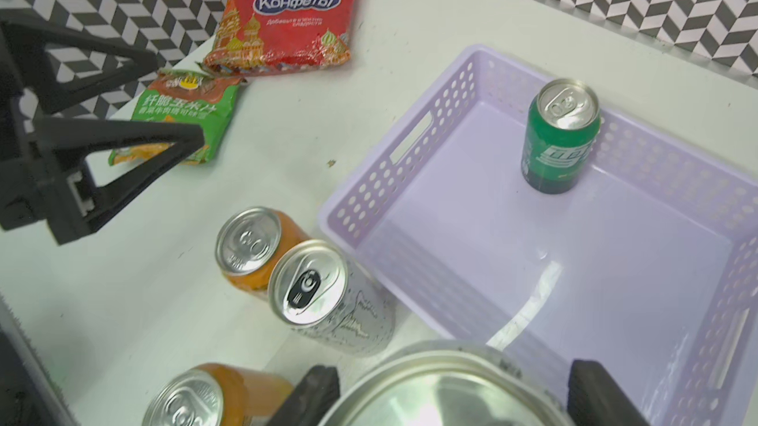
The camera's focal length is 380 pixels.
### If a laser pointer held at the silver-topped can near (330,302) put its dot on the green-and-gold can near (565,113), in which direction across the image was it shining, left or right?
right

### Which way, right or left in the camera view, would the green-and-gold can near (565,113) need to slide to close the horizontal gap with the orange can near (261,233)?
left

### Should someone behind the camera, looking the same way, grab the green snack bag near (184,95) with their right or left hand if they want to reach across their body?
right

### Suppose the orange can near (261,233) gets nudged to the left in the picture; would it end up more centred?
no

### Reading the image line by line, starting at the top like a page of text, which of the green-and-gold can near (565,113) or the orange can near (261,233) comes earlier?
the green-and-gold can

